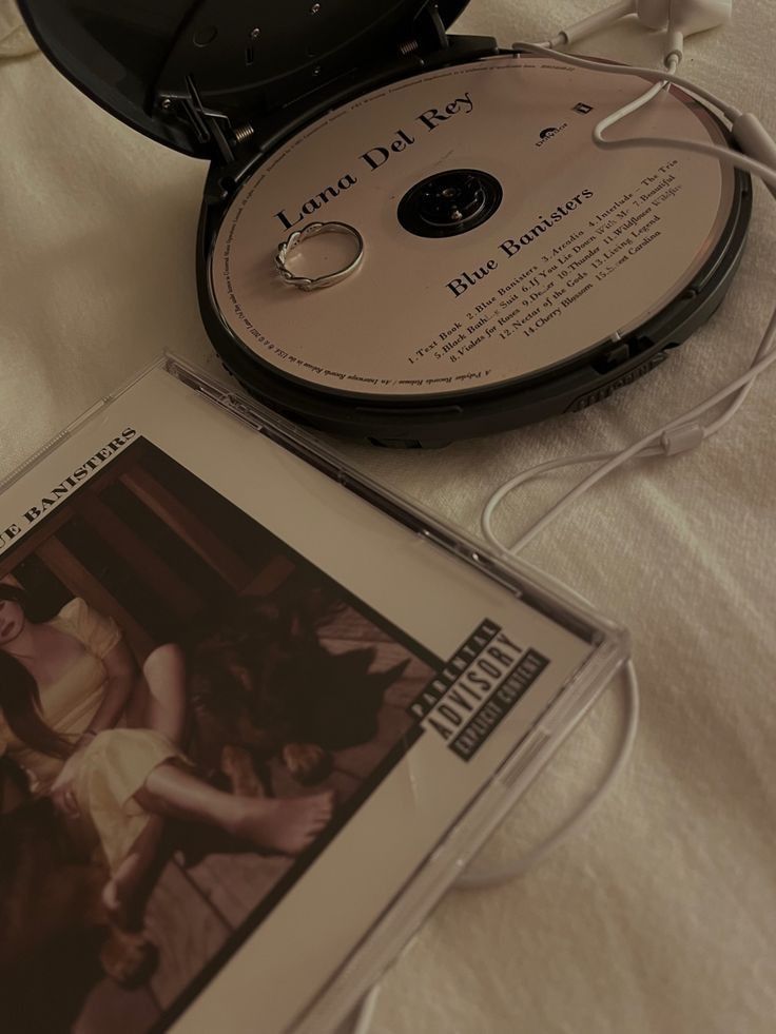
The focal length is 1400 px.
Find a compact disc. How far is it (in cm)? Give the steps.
Location: (470, 233)
Opposite edges: (213, 296), (728, 170)
Apparent span = sqrt((728 - 213)**2 + (296 - 170)**2) = 530 px
True span ~ 11.8 cm
Distance = focal length * true span / apparent span = 1400 * 11.8 / 530 = 31.2 cm
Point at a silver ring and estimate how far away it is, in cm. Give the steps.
Location: (314, 233)
Opposite edges: (276, 268), (363, 240)
Apparent span = sqrt((363 - 276)**2 + (268 - 240)**2) = 91 px
True span ~ 2.0 cm
Distance = focal length * true span / apparent span = 1400 * 2.0 / 91 = 30.8 cm
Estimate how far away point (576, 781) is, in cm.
25.6
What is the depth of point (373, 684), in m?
0.260
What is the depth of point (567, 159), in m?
0.319
